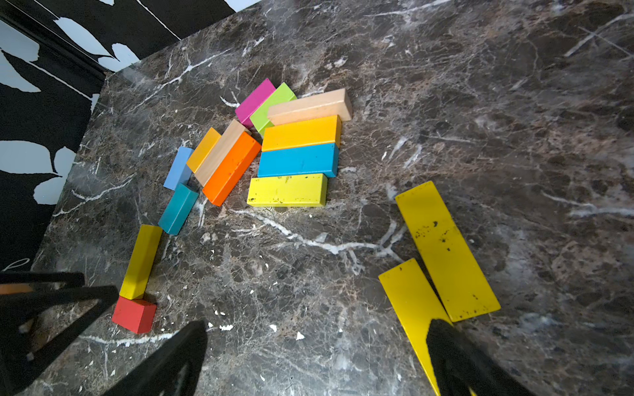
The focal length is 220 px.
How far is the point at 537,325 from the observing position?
0.139 m

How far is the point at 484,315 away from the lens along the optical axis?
151 millimetres

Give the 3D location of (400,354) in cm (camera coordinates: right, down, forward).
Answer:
(6.4, 10.4, 16.4)

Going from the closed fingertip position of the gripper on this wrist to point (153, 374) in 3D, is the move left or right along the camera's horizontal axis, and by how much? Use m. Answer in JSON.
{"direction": "left", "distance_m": 0.048}

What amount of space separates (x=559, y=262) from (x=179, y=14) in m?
0.663

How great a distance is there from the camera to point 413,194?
177mm

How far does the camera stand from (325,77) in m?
0.268

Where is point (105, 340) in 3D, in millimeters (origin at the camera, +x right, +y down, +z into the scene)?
(-284, 174, 303)

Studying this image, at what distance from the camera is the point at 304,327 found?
198mm

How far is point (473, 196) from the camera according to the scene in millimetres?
172

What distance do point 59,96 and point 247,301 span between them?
0.721 metres

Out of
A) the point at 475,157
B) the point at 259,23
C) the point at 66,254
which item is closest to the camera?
the point at 475,157

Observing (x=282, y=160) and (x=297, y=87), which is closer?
(x=282, y=160)

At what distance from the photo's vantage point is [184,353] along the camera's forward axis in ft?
0.260

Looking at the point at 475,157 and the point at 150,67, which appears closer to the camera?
the point at 475,157

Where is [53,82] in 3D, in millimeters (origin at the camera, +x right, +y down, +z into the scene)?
(-627, -274, 537)

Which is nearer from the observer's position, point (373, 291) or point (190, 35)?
point (373, 291)

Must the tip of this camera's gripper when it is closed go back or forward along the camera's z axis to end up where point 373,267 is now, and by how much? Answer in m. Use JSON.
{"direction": "forward", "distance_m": 0.093}

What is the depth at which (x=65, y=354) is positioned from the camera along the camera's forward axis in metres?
0.334

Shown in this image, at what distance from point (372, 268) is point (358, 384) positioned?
82mm

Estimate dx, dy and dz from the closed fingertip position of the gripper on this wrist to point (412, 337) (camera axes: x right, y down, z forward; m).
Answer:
(0.067, 0.035, 0.058)

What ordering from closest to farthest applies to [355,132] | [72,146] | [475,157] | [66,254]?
[475,157]
[355,132]
[66,254]
[72,146]

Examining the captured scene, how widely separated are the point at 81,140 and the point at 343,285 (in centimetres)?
76.9

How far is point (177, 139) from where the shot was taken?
364mm

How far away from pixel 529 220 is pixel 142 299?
1.364 feet

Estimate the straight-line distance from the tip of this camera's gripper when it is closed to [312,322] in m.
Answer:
0.112

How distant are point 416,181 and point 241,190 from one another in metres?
0.198
